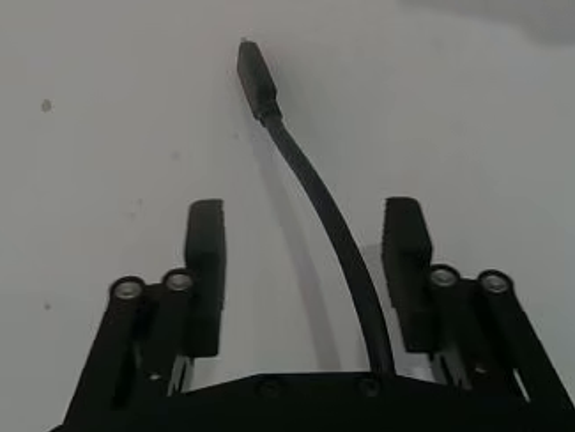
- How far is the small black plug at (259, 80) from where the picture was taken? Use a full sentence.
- The small black plug at (259, 80) has a depth from the camera of 22.2 cm.
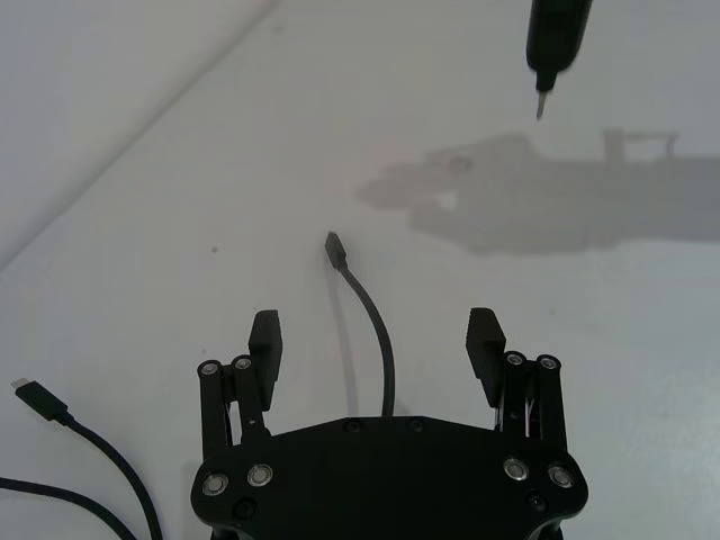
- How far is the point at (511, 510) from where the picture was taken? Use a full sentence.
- The point at (511, 510) has a depth from the camera of 9.2 cm.
